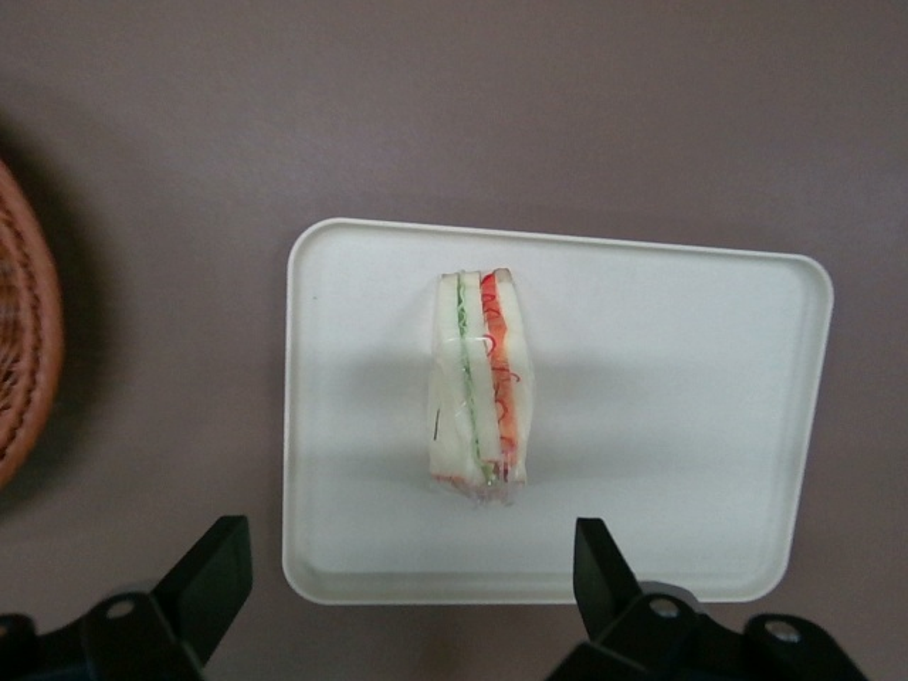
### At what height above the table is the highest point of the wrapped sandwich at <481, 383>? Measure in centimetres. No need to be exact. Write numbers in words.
Nine centimetres

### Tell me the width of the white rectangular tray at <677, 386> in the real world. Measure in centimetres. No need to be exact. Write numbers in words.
Twenty-seven centimetres

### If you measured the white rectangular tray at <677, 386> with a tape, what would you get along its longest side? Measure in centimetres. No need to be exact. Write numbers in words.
Thirty-eight centimetres

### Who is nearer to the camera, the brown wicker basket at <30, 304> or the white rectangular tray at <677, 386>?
The brown wicker basket

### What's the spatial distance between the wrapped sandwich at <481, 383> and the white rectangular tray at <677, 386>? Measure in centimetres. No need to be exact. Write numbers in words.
Seventeen centimetres

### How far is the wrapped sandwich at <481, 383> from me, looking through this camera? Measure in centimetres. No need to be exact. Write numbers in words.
Thirty-two centimetres

